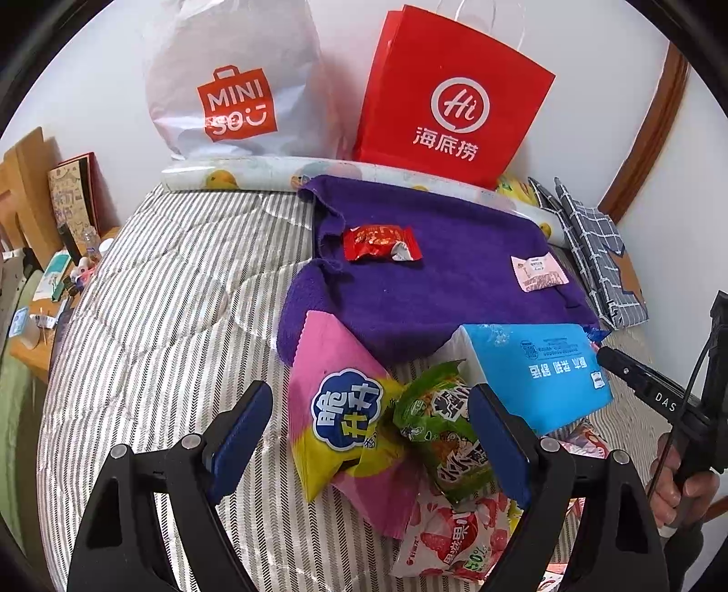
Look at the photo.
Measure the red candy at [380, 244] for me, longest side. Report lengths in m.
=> 0.072 m
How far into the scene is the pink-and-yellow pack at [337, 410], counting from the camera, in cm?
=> 12.0 cm
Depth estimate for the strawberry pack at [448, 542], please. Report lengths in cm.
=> 11.1 cm
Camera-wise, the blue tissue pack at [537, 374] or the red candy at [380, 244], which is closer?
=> The blue tissue pack
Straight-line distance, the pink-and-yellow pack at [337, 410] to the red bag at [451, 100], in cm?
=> 37.9 cm
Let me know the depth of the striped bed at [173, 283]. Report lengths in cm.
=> 20.5 cm
